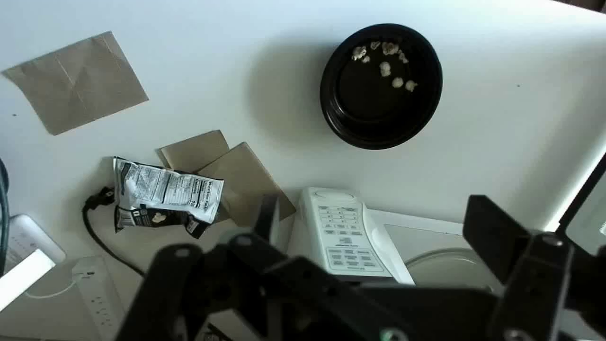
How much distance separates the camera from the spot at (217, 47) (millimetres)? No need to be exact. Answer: 510 mm from the camera.
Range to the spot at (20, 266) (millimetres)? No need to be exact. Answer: Roughly 534 mm from the viewpoint.
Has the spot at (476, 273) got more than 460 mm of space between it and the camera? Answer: Yes
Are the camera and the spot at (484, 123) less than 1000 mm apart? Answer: Yes
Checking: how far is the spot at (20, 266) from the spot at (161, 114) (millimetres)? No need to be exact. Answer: It comes to 317 mm.
